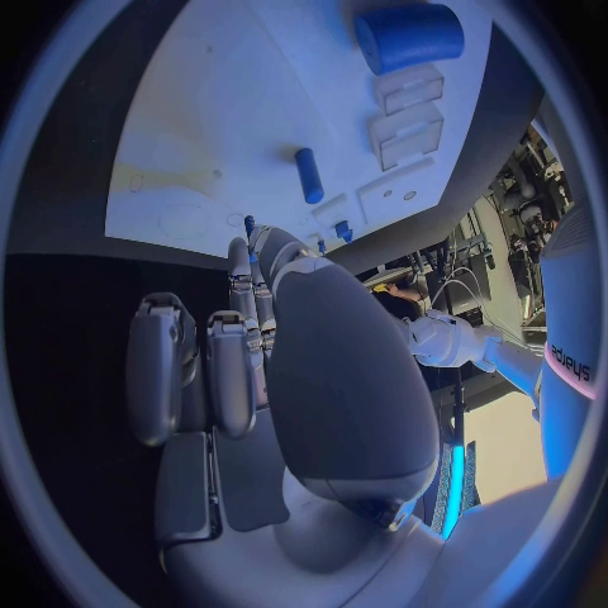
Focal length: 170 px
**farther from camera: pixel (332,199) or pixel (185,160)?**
pixel (332,199)

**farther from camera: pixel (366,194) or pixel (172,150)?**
pixel (366,194)

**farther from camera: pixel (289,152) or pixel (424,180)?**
pixel (424,180)

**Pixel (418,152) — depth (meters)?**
roughly 0.126 m

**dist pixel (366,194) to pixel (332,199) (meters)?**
roughly 0.049 m

